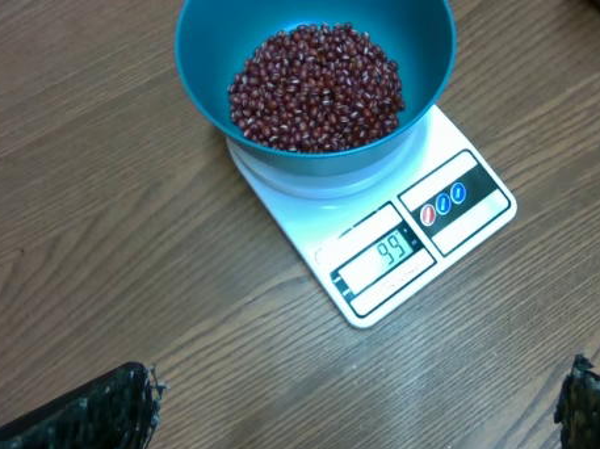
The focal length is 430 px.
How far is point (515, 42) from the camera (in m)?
0.380
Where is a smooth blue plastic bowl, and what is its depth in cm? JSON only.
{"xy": [410, 25], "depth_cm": 29.9}
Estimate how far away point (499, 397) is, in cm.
28.7
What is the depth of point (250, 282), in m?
0.308
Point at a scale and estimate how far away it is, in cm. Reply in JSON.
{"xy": [381, 223], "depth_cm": 30.3}
